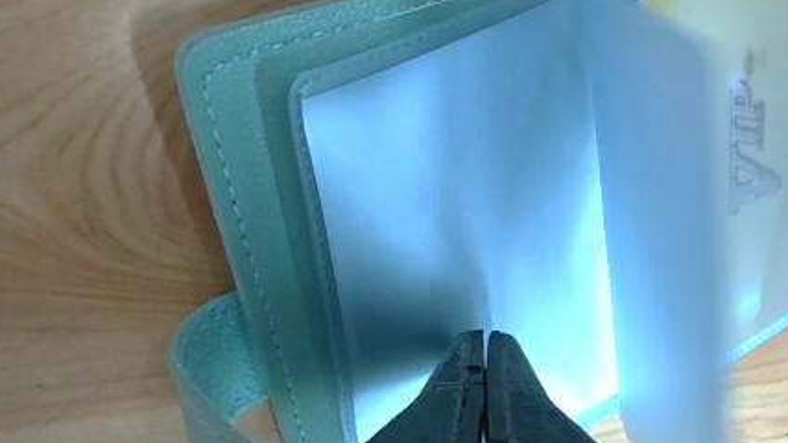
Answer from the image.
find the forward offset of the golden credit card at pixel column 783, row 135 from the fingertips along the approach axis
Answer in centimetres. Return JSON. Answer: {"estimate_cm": 4.1}
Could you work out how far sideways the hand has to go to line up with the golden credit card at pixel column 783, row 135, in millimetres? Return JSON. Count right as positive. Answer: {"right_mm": 62}
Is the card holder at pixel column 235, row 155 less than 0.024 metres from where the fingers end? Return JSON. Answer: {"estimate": false}
